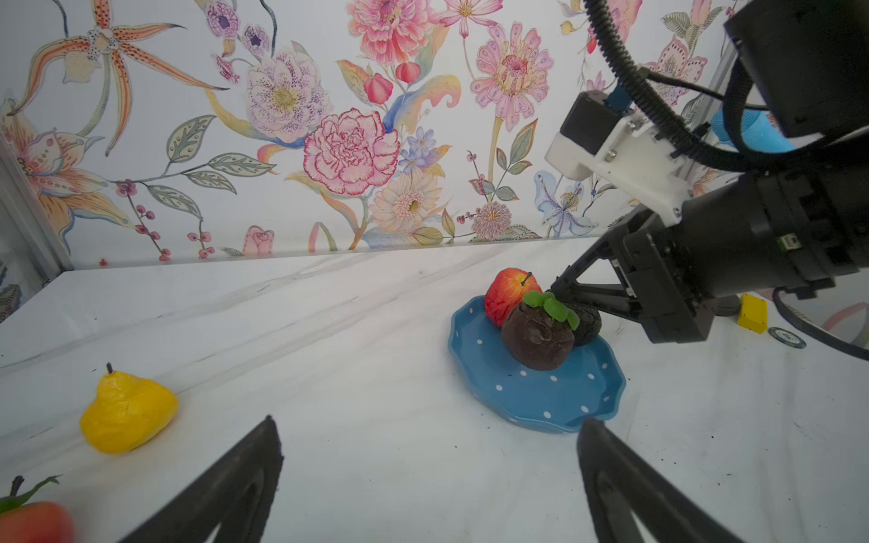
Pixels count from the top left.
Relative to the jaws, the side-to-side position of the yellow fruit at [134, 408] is 229 millimeters to the left.
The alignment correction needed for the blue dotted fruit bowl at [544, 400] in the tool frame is 116 millimeters to the right and 168 millimeters down.
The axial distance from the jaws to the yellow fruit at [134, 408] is 100 millimeters.
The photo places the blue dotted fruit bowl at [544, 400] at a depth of 310 millimeters.
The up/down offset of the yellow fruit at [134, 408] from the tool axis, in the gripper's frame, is 111 millimeters down.
